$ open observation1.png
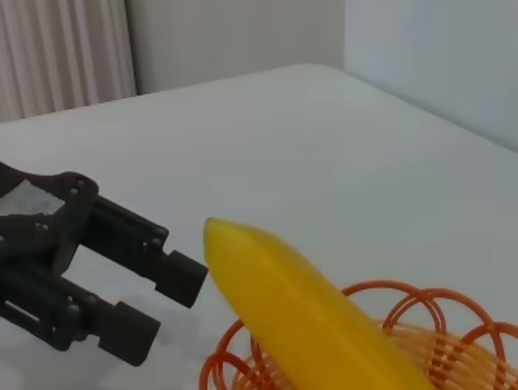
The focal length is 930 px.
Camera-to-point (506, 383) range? 345 mm
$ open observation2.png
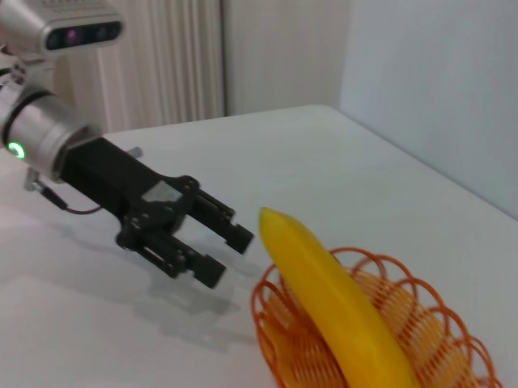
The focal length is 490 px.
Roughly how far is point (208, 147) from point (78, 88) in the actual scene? 1061 mm
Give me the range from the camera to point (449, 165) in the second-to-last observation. 596 mm
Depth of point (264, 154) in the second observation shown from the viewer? 621 mm
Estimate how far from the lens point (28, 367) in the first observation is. 417 mm
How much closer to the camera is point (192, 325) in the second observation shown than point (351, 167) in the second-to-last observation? 245 mm
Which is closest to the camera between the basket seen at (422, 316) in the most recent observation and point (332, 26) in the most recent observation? the basket seen at (422, 316) in the most recent observation
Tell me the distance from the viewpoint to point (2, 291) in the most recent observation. 392 mm
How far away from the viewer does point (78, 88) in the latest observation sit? 1533 mm
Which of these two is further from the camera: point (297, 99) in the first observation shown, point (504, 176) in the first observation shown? point (297, 99) in the first observation shown
